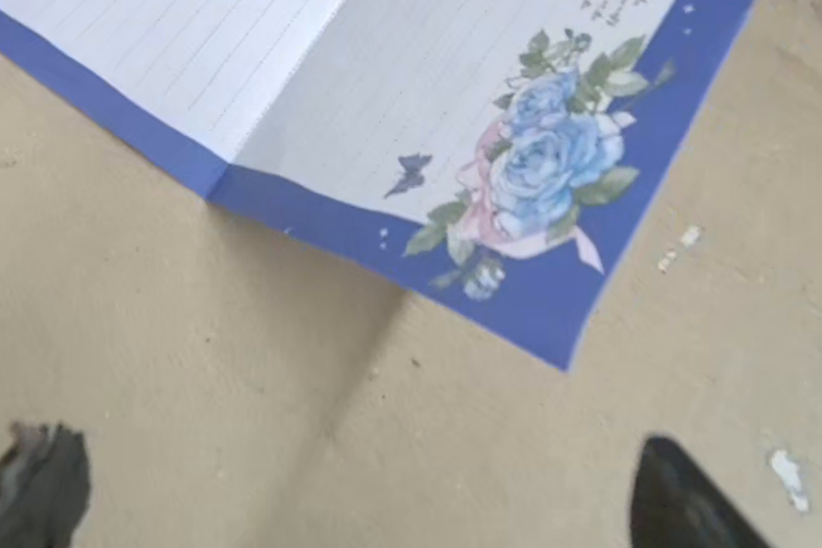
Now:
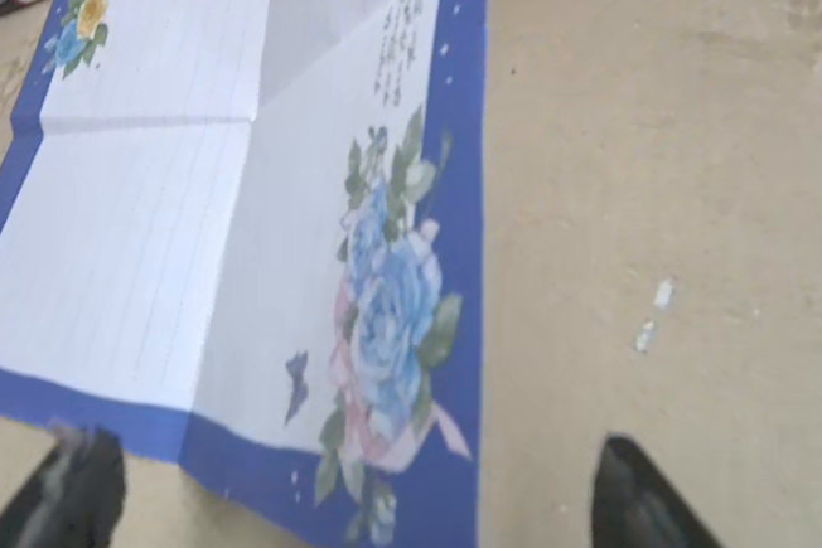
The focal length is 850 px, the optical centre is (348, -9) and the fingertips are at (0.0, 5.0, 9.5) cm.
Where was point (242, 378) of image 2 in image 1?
[336, 155]
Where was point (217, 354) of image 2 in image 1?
[292, 131]
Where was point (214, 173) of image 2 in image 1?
out of view
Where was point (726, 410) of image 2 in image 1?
[717, 339]
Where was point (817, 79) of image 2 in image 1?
out of view
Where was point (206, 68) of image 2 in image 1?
out of view
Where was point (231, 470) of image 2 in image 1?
[299, 214]
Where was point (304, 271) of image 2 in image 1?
[444, 101]
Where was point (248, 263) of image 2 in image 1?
[360, 76]
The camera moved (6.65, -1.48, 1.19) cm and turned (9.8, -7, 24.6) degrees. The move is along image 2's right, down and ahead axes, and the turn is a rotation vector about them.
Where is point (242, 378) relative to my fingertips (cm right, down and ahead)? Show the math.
Same point in image 1: (336, 155)
Lens distortion: small
Without the rotation = (336, 155) rotated by (-9.8, 7, -24.6) degrees = (545, 277)
Parallax in x = 545 - 242 = 303 px
Pixels from centre = 545 - 348 = 197 px
Depth = (focal length * move right - pixels from centre * move ahead) / parallax = (850 * 6.65 - 197 * 1.19) / 303 = (5652.5 - 234.43) / 303 = 5418.07 / 303 = 17.9 cm
Right of the camera ≈ -2.2 cm
Down from the camera ≈ 7.7 cm
Offset = (right, down, depth) - fingertips = (-2.2, 7.7, 17.9) - (0.0, 5.0, 9.5) = (-2.2, 2.7, 8.4) cm
Would closing now pinch that exact spot? no
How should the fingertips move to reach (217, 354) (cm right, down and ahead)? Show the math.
Same point in image 1: (292, 131)
Lens distortion: small
Without the rotation = (292, 131) rotated by (-9.8, 7, -24.6) degrees = (491, 271)
Parallax in x = 491 - 217 = 274 px
Pixels from centre = 491 - 348 = 143 px
Depth = (focal length * move right - pixels from centre * move ahead) / parallax = (850 * 6.65 - 143 * 1.19) / 274 = (5652.5 - 170.17) / 274 = 5482.33 / 274 = 20.0 cm
Right of the camera ≈ -3.1 cm
Down from the camera ≈ 8.0 cm
Offset = (right, down, depth) - fingertips = (-3.1, 8.0, 20.0) - (0.0, 5.0, 9.5) = (-3.1, 3.0, 10.5) cm
Would closing now pinch that exact spot? no
